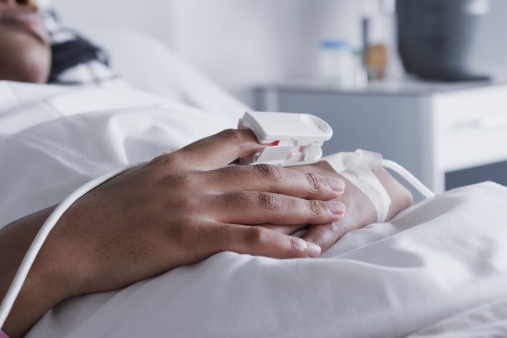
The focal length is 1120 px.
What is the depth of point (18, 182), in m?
0.923
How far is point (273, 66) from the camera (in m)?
1.942
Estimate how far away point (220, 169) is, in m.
0.840
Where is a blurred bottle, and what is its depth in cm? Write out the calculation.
Position in the image: (337, 63)
Opposite edges: (330, 40), (343, 84)
Span in the image = sqrt((343 - 330)^2 + (84 - 40)^2) = 46 px
True span: about 7.8 cm
Distance from the camera = focal length * true span / span in the image = 1120 * 7.8 / 46 = 189.9 cm
